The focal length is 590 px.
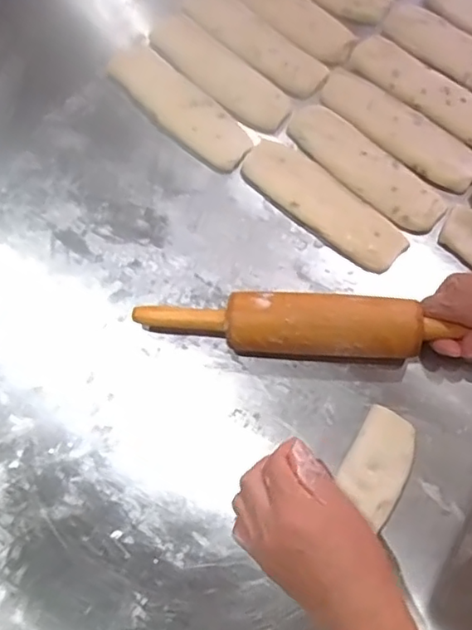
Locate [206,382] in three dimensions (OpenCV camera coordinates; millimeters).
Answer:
(-27, 63, 554)

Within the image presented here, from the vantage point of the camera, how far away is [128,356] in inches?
22.38

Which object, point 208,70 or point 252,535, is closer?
point 252,535

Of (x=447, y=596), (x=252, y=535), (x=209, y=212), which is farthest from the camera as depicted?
(x=209, y=212)

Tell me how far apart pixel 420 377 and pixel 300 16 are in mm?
419

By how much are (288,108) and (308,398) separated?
0.305m

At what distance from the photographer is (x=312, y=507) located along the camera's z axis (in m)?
0.405

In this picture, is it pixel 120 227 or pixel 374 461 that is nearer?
pixel 374 461

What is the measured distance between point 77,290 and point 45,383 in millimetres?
96

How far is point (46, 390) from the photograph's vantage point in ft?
1.844

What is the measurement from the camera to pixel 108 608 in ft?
1.645

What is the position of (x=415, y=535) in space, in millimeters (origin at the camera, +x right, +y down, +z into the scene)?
(209, 256, 680)

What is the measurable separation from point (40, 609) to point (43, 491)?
96mm

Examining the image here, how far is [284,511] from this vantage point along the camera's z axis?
0.403 metres

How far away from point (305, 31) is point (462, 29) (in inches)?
6.78

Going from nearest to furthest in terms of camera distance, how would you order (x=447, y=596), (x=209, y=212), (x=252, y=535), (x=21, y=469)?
(x=252, y=535)
(x=447, y=596)
(x=21, y=469)
(x=209, y=212)

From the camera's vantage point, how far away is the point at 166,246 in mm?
590

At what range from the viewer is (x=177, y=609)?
1.637 ft

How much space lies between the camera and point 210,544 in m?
0.512

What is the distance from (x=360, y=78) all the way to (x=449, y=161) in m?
0.136

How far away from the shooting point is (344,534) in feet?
1.309

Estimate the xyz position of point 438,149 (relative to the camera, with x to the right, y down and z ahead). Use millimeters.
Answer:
(207, -169, 595)

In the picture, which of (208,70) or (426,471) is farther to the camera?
(208,70)
